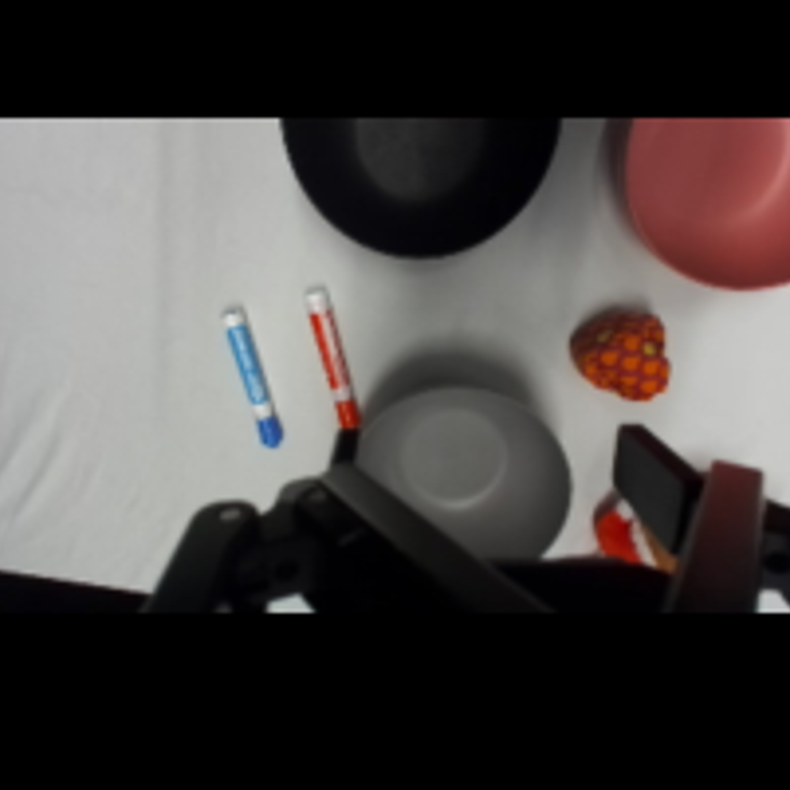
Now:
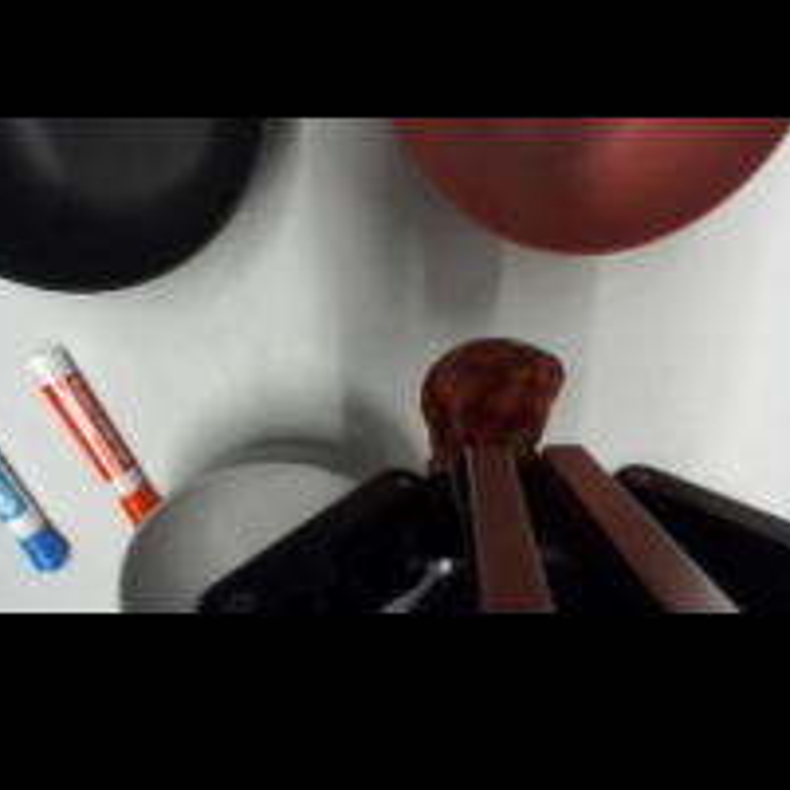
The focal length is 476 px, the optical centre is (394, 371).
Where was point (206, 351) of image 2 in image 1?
[422, 310]
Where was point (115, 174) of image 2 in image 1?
[398, 180]
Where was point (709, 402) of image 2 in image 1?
[769, 410]
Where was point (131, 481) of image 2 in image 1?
[347, 392]
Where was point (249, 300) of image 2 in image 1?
[462, 280]
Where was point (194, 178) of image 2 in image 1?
[451, 192]
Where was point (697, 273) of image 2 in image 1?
[780, 315]
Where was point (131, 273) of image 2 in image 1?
[423, 250]
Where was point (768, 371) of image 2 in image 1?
out of view
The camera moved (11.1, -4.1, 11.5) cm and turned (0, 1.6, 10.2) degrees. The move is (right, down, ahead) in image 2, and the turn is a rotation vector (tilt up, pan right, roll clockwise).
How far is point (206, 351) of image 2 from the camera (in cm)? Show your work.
In image 1: (422, 310)
Lens distortion: small
Without the rotation = (422, 310) rotated by (0, -1.6, -10.2) degrees = (398, 307)
Shift in x = 398 - 206 = 192 px
Pixels from centre = 398 - 394 = 4 px
Depth = (focal length * move right - pixels from centre * move ahead) / shift = (476 * 11.1 - 4 * 11.5) / 192 = (5283.6 - 46) / 192 = 5237.6 / 192 = 27.3 cm
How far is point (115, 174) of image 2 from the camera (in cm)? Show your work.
In image 1: (398, 180)
Lens distortion: small
Without the rotation = (398, 180) rotated by (0, -1.6, -10.2) degrees = (351, 183)
Shift in x = 351 - 115 = 236 px
Pixels from centre = 351 - 394 = -43 px
Depth = (focal length * move right - pixels from centre * move ahead) / shift = (476 * 11.1 - (-43) * 11.5) / 236 = (5283.6 - (-494.5)) / 236 = 5778.1 / 236 = 24.5 cm
